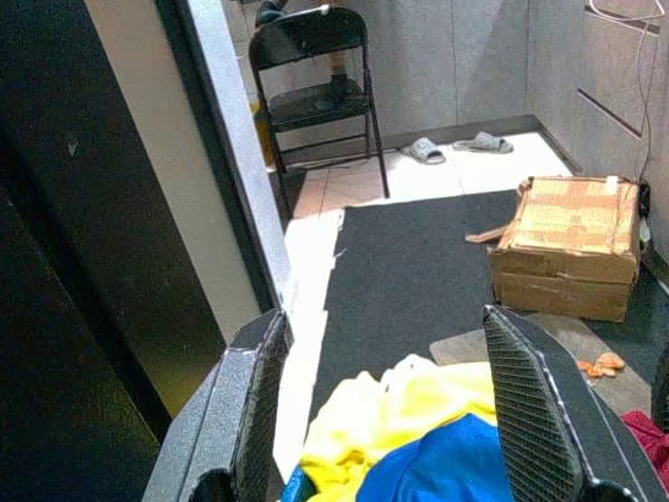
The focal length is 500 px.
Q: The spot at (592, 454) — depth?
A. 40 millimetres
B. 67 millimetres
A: B.
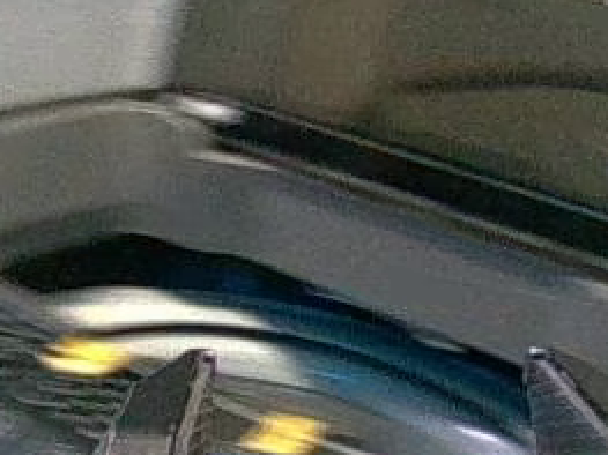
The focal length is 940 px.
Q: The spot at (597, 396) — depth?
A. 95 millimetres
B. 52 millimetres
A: A.
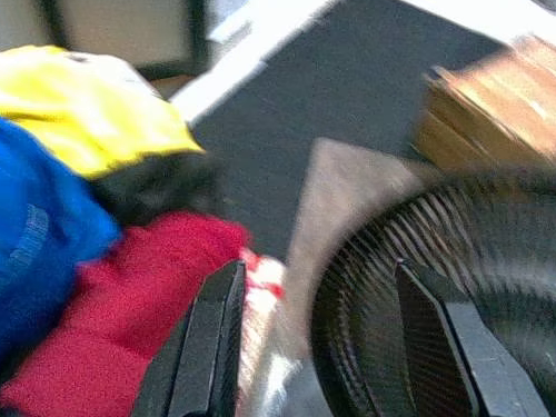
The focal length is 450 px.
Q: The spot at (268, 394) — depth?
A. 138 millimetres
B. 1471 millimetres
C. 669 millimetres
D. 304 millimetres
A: C.
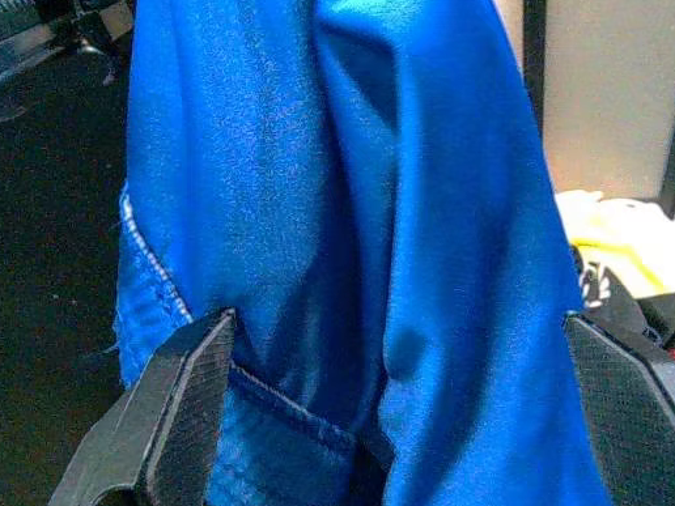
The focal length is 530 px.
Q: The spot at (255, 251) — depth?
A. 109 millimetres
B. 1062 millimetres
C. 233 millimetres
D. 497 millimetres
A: A.
